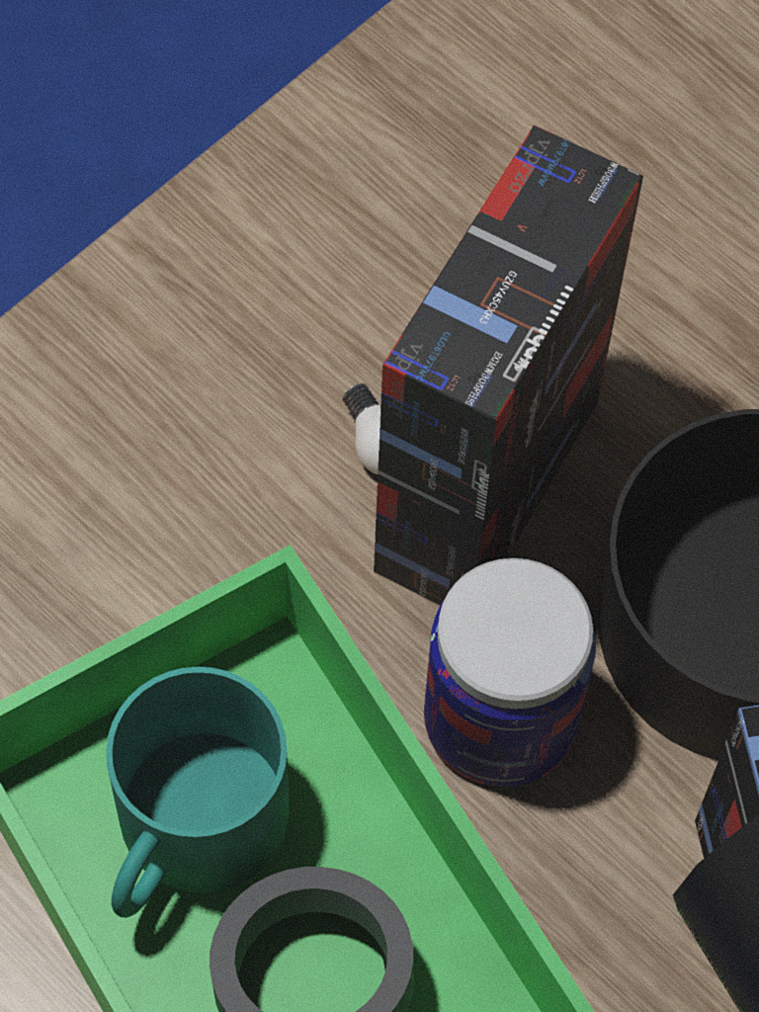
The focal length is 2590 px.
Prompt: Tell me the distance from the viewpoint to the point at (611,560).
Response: approx. 1.35m

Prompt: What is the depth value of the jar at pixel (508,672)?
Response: approx. 1.29m

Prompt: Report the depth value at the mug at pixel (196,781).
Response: approx. 1.38m

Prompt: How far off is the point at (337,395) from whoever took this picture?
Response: approx. 1.49m

